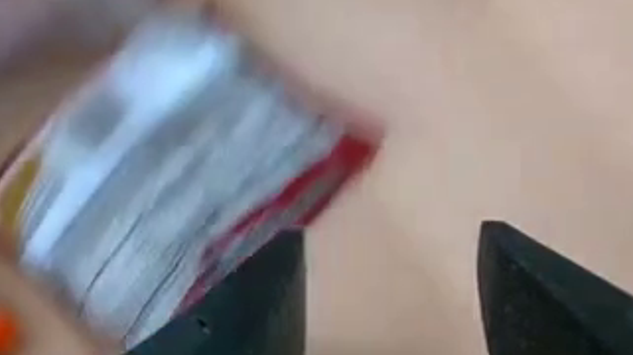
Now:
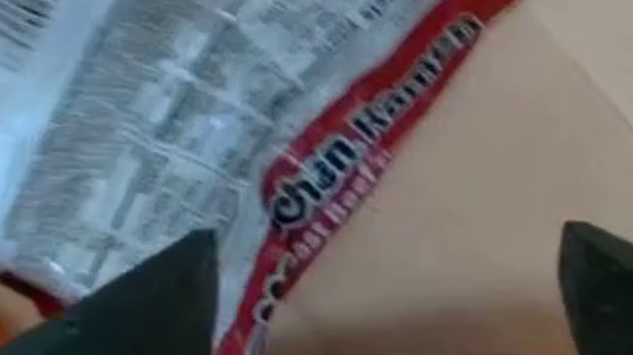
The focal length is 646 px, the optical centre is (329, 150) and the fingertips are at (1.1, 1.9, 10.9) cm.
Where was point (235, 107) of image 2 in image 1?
[192, 205]
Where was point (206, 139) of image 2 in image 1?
[171, 222]
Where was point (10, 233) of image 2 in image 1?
[52, 253]
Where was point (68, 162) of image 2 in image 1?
[95, 218]
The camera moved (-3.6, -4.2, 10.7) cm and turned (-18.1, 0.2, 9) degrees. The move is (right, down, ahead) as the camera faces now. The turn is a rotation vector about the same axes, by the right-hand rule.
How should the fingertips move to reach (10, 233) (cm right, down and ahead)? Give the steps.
Match in image 1: (52, 253)
Lens distortion: small
Corrected for the turn = (52, 253) rotated by (18.1, -0.2, -9) degrees = (56, 90)
Shift in y = 90 - 233 = -143 px
Pixels from centre = 90 - 150 = -60 px
Depth = (focal length * move down - pixels from centre * move ahead) / shift = (646 * (-4.2) - (-60) * 10.7) / (-143) = (-2713.2 - (-642)) / (-143) = -2071.2 / (-143) = 14.5 cm
Right of the camera = (x - centre x) * depth / focal length = (10 - 329) * 14.5 / 646 = -7.2 cm
Down from the camera = (y - centre y) * depth / focal length = (233 - 150) * 14.5 / 646 = 1.9 cm
From the fingertips = (right, down, depth) - fingertips = (-7.2, 1.9, 14.5) - (1.1, 1.9, 10.9) = (-8.3, 0.0, 3.6) cm
Would the fingertips close on that exact spot? no
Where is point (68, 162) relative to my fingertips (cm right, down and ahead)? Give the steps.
Match in image 1: (95, 218)
Lens distortion: small
Corrected for the turn = (95, 218) rotated by (18.1, -0.2, -9) degrees = (88, 49)
Shift in y = 49 - 162 = -113 px
Pixels from centre = 49 - 150 = -101 px
Depth = (focal length * move down - pixels from centre * move ahead) / shift = (646 * (-4.2) - (-101) * 10.7) / (-113) = (-2713.2 - (-1080.7)) / (-113) = -1632.5 / (-113) = 14.4 cm
Right of the camera = (x - centre x) * depth / focal length = (68 - 329) * 14.4 / 646 = -5.8 cm
Down from the camera = (y - centre y) * depth / focal length = (162 - 150) * 14.4 / 646 = 0.3 cm
From the fingertips = (right, down, depth) - fingertips = (-5.8, 0.3, 14.4) - (1.1, 1.9, 10.9) = (-6.9, -1.6, 3.5) cm
Would the fingertips close on that exact spot? no
